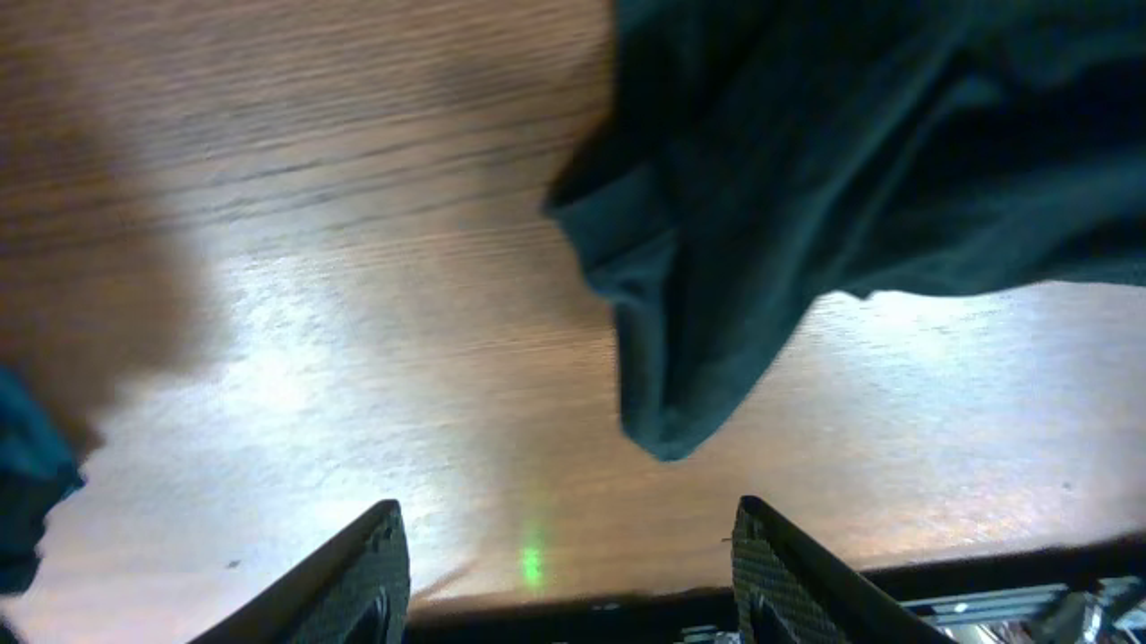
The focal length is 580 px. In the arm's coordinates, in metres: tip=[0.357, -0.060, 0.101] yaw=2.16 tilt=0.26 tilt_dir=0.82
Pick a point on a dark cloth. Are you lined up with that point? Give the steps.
Dark cloth: pixel (42, 480)
Spot straight below the gripper: (551, 197)
Gap right in the image ≈ -0.194 m
Gap up in the image ≈ -0.100 m
Image right, in the arm's axes = (cos(yaw), sin(yaw)) = (cos(2.16), sin(2.16)) = (-0.556, 0.831)
Image up, in the arm's axes = (-sin(yaw), cos(yaw)) = (-0.831, -0.556)
Move = gap right × image right + gap up × image up = -0.194 × (-0.556, 0.831) + (-0.100) × (-0.831, -0.556) = (0.191, -0.106) m
Goal = tip + move = (0.357, -0.060) + (0.191, -0.106) = (0.548, -0.166) m
Distance to move = √(0.191² + (-0.106)²) = 0.218 m
Lined up (within 0.02 m)? 0.218 ≥ 0.02, so no
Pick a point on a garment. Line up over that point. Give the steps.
Garment: pixel (856, 149)
Spot straight below the gripper: (551, 197)
Gap right in the image ≈ 0.086 m
Gap up in the image ≈ 0.019 m
Image right, in the arm's axes = (cos(yaw), sin(yaw)) = (cos(2.16), sin(2.16)) = (-0.556, 0.831)
Image up, in the arm's axes = (-sin(yaw), cos(yaw)) = (-0.831, -0.556)
Move = gap right × image right + gap up × image up = 0.086 × (-0.556, 0.831) + 0.019 × (-0.831, -0.556) = (-0.064, 0.061) m
Goal = tip + move = (0.357, -0.060) + (-0.064, 0.061) = (0.293, 0.001) m
Distance to move = √((-0.064)² + 0.061²) = 0.088 m
Lined up before moving (within 0.02 m)? 0.088 ≥ 0.02, so no
